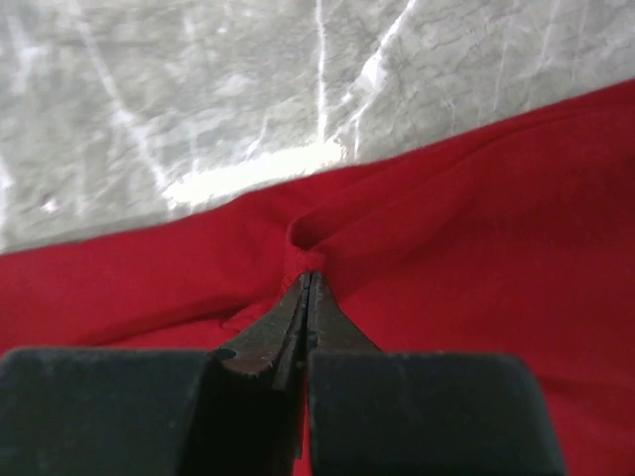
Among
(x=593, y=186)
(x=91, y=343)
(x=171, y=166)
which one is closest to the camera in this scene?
(x=593, y=186)

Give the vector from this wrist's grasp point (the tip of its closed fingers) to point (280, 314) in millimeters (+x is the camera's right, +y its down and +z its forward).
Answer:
(-7, 2, -47)

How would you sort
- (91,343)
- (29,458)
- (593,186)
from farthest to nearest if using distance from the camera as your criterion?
1. (91,343)
2. (593,186)
3. (29,458)

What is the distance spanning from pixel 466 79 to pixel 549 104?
0.128ft

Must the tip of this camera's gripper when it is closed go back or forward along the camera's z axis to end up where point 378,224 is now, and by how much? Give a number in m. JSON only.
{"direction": "forward", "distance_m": 0.035}

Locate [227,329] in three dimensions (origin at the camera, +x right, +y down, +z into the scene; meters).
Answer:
(-0.058, 0.056, 0.232)

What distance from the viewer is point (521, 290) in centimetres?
19.3

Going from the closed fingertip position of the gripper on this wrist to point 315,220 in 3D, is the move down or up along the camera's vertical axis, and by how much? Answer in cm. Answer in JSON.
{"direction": "up", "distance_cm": 2.6}

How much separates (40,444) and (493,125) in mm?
195

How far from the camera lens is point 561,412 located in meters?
0.195

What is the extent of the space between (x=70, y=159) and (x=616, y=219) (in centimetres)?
31.3

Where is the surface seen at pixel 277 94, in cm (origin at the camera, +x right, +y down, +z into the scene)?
(-2.6, -7.7, 21.1)

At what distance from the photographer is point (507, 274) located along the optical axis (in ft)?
0.633

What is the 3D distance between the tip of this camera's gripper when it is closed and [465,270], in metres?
0.087

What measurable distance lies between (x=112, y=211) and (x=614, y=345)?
0.295 m

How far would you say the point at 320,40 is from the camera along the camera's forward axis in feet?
0.655

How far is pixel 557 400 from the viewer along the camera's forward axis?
0.194 m

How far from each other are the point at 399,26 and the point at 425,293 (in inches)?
5.22

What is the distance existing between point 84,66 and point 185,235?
12.3 centimetres

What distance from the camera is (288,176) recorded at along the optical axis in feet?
0.720

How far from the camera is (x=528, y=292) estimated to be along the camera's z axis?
193mm

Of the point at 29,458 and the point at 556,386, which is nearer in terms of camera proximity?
the point at 29,458

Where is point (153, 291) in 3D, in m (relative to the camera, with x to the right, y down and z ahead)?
(-0.109, 0.035, 0.245)

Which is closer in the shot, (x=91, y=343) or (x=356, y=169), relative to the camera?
(x=356, y=169)

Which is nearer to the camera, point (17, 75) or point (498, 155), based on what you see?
point (498, 155)

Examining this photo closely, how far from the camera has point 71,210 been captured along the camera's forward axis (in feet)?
0.860

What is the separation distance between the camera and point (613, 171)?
17.3 centimetres
